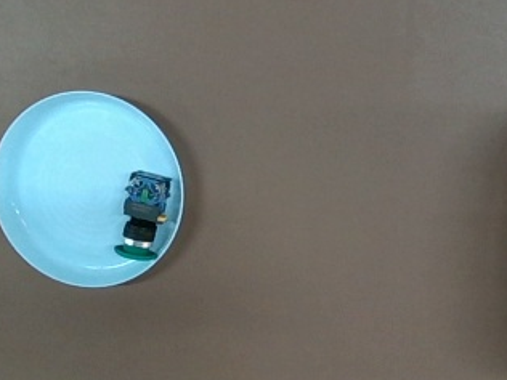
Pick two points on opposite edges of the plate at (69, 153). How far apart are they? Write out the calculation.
True size ≈ 18.4 cm
Edges: (88, 92), (88, 286)
Size in pixels = 286 − 92 = 194 px
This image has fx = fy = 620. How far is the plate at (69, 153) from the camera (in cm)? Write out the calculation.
Depth = focal length × true size / size in pixels = 620 × 18.4 / 194 = 58.8 cm
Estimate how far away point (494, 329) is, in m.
0.578
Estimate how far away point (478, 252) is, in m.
0.569
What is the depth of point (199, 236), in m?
0.593
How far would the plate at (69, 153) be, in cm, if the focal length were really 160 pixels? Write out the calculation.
Depth = focal length × true size / size in pixels = 160 × 18.4 / 194 = 15.2 cm
